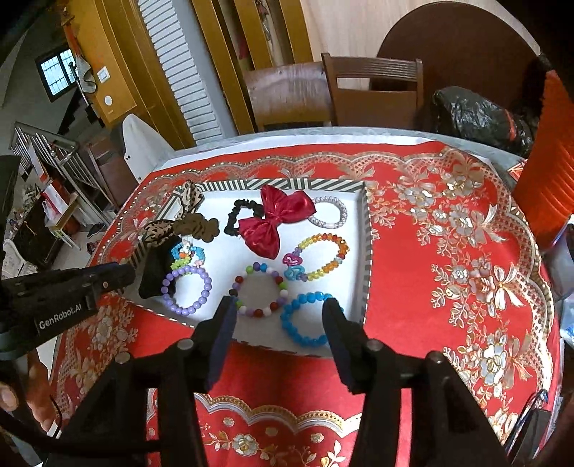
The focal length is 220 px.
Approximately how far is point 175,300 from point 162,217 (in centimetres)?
16.0

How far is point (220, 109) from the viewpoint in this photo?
0.97 m

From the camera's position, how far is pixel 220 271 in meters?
0.28

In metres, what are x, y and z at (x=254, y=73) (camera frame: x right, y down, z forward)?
(-0.094, -0.725, 0.715)

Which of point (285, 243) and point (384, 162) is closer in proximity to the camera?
point (285, 243)

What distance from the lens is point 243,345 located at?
0.715ft

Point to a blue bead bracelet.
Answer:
[309,320]

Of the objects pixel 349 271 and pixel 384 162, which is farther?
pixel 384 162

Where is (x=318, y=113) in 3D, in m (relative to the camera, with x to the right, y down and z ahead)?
(0.171, -0.549, 0.785)

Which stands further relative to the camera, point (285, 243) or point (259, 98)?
point (259, 98)

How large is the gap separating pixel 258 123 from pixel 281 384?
994 millimetres

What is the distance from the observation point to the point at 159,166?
564mm

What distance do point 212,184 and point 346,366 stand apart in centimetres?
34.6

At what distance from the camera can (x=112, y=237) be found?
0.40m

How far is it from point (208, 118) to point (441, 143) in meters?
1.03

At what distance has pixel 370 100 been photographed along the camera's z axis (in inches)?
24.88

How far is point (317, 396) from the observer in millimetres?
171

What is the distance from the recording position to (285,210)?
29.7 centimetres
